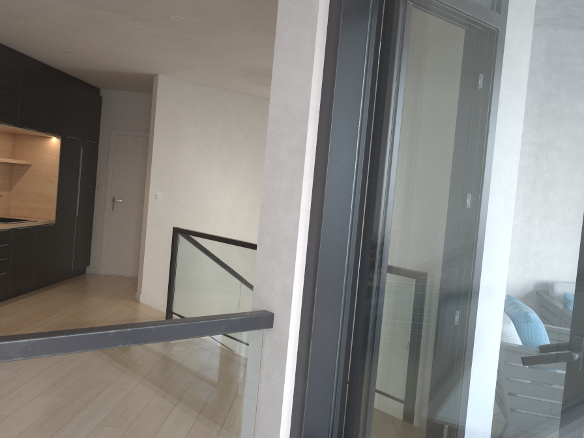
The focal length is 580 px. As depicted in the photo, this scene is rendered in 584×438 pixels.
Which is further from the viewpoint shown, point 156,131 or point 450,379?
point 156,131

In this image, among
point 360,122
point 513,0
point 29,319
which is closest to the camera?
point 513,0

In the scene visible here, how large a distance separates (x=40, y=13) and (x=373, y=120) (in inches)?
148

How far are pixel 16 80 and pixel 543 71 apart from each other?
598 centimetres

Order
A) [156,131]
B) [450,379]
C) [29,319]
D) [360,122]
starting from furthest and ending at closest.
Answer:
[156,131] > [29,319] > [360,122] > [450,379]

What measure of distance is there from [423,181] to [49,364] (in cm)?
112

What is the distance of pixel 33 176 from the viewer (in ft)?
24.0

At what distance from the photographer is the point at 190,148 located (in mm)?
7176

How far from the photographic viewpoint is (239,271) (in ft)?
17.2

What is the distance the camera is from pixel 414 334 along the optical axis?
1.69m

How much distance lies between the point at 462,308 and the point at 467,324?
4 cm

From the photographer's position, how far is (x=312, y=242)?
6.03ft

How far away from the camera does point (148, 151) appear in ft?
22.7

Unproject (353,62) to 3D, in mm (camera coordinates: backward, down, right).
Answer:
(-1830, -496, 196)

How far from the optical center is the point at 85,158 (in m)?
8.05

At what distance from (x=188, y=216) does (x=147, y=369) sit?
571 centimetres

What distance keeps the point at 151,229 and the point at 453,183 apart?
5.74m

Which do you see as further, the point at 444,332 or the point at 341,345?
the point at 341,345

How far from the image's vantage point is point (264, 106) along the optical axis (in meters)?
7.87

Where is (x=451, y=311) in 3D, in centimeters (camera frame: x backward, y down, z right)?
(-160, 26, 44)

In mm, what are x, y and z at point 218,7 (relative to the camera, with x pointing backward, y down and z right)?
(-3964, -1449, -502)

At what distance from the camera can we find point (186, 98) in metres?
7.06

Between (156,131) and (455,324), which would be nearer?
(455,324)
